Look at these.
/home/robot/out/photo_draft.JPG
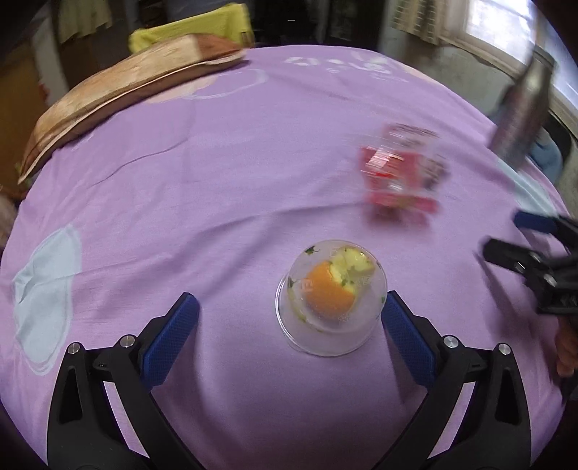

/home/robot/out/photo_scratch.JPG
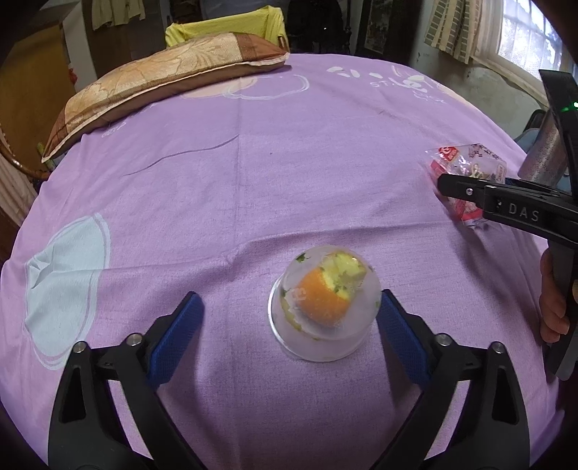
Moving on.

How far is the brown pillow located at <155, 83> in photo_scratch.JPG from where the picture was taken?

30 centimeters.

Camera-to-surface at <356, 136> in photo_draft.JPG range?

20 centimeters.

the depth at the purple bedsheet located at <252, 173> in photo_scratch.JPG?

18 centimeters.

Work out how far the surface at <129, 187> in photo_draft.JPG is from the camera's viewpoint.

17 centimeters.

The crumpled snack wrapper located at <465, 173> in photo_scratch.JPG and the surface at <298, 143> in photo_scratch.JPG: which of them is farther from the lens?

The surface at <298, 143> in photo_scratch.JPG.

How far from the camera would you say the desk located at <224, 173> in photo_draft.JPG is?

17 centimeters.

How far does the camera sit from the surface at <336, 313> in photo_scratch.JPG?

8 centimeters.

